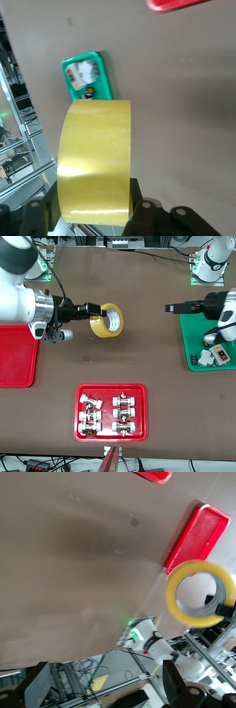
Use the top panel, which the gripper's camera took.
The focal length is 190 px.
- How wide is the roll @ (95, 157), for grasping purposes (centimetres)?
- Close to 5.5 cm.
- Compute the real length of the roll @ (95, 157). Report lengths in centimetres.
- Approximately 9.6 cm.
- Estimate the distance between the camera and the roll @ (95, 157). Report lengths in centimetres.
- About 13.7 cm from the camera.
